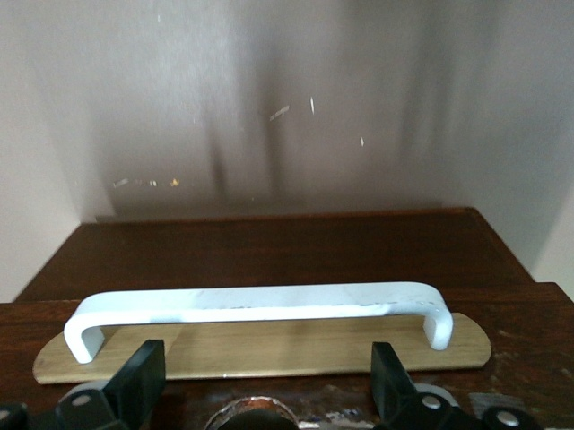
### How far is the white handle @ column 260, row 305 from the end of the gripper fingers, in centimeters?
Approximately 3 cm.

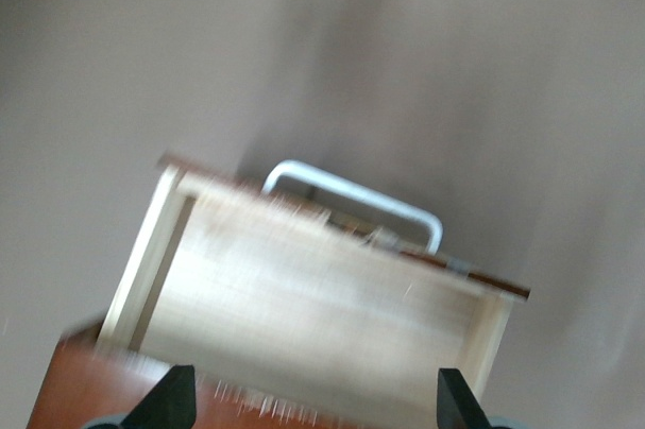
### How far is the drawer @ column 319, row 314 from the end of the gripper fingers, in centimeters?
Approximately 23 cm.

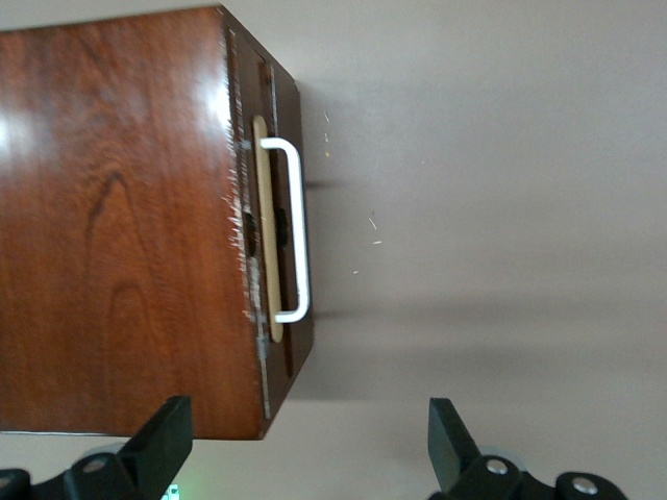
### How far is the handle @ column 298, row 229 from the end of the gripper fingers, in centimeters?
Approximately 21 cm.

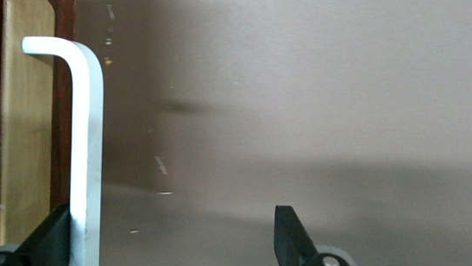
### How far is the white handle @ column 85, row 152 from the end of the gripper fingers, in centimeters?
Approximately 6 cm.

